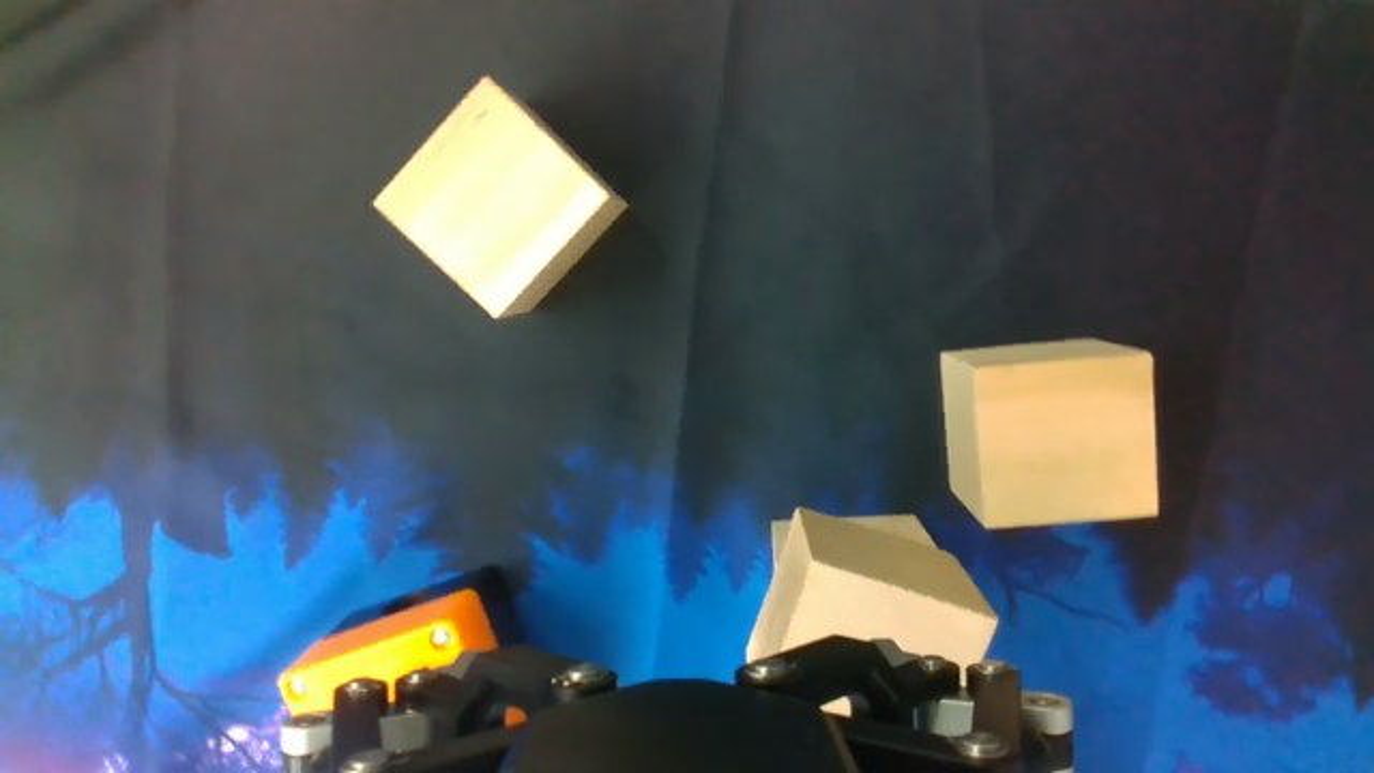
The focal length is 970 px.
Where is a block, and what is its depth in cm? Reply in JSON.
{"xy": [494, 200], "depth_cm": 34.1}
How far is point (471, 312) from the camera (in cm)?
40.6
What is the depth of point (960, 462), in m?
0.378
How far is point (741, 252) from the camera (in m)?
0.397
